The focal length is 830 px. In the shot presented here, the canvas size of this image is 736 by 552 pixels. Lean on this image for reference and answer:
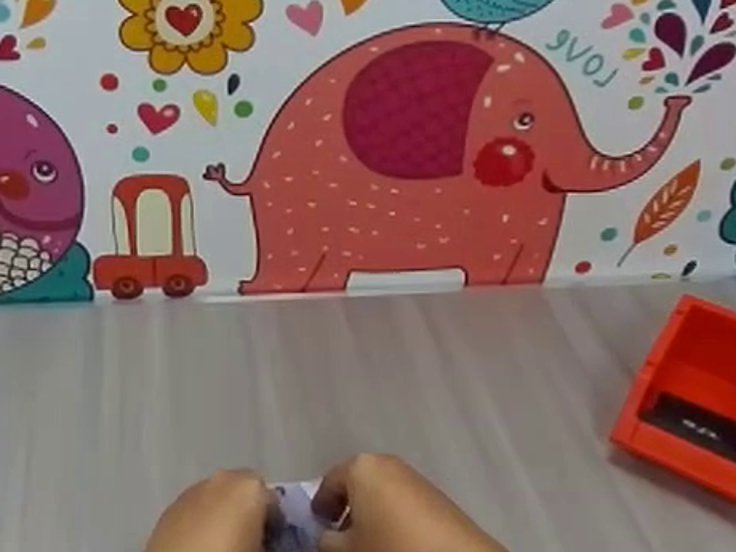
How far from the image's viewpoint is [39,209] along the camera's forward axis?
890 mm

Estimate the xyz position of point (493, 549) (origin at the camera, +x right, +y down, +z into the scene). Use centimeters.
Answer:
(8.0, 18.1, 60.2)

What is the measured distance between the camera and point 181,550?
581mm

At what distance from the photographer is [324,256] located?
0.996 m

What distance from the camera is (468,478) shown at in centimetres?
81.1

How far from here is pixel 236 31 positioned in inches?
31.90

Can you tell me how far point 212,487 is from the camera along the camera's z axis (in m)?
0.630

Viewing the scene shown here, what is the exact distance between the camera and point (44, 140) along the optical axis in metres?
0.839

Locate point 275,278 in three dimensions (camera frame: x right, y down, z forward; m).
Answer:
(-0.112, 0.003, 1.006)

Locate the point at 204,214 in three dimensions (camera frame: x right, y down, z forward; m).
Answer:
(-0.186, -0.071, 0.936)

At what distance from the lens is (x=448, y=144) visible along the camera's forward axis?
935 millimetres

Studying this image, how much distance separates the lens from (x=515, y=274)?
106.5cm
